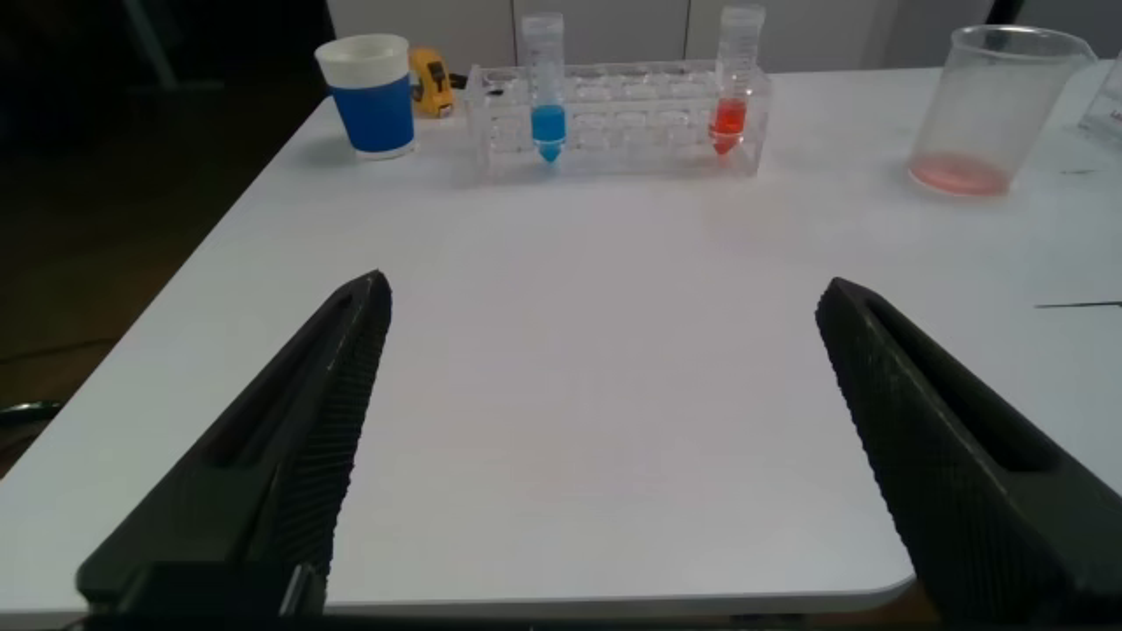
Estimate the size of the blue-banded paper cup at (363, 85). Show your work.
True size: about 10.7 cm
Endpoints: (360, 35), (369, 157)
Apparent size = sqrt((369 - 360)^2 + (157 - 35)^2) = 122 px
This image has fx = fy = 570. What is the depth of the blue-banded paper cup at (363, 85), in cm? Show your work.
Depth = focal length * true size / apparent size = 570 * 10.7 / 122 = 50.0 cm
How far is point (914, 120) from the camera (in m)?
0.535
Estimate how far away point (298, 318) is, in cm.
34.7
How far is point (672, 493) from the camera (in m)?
0.246
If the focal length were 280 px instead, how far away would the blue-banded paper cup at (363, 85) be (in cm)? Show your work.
Depth = focal length * true size / apparent size = 280 * 10.7 / 122 = 24.6 cm
